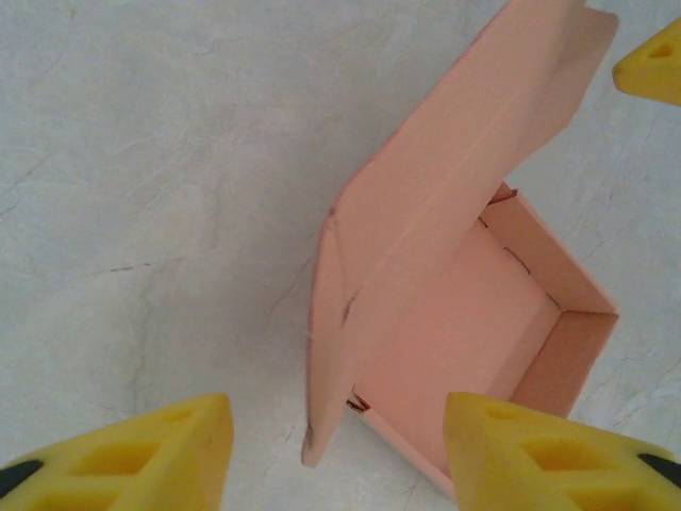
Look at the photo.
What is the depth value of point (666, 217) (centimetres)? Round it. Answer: 35 cm
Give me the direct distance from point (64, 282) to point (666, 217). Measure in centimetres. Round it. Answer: 44 cm
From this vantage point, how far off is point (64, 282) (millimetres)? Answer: 186 mm
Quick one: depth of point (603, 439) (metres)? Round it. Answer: 0.07 m
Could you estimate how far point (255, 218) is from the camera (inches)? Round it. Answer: 9 in
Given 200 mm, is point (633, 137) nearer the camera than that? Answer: no
